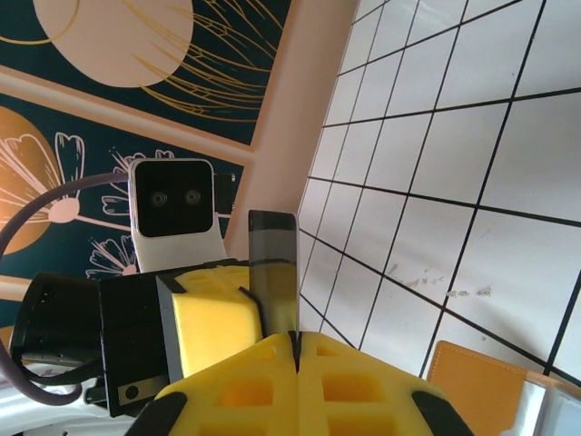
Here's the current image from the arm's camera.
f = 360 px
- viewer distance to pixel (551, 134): 28.0 centimetres
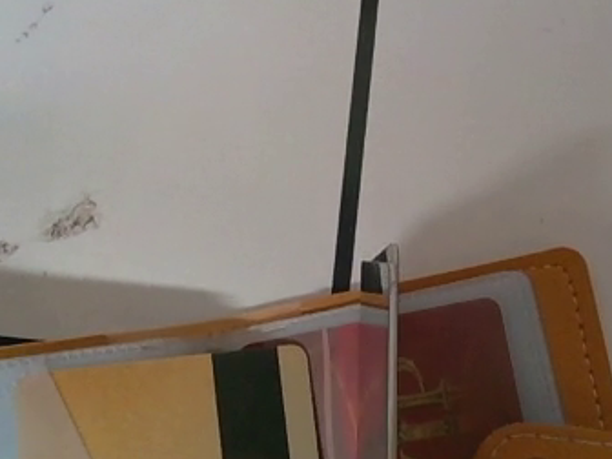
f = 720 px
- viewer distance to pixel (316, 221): 15.7 centimetres
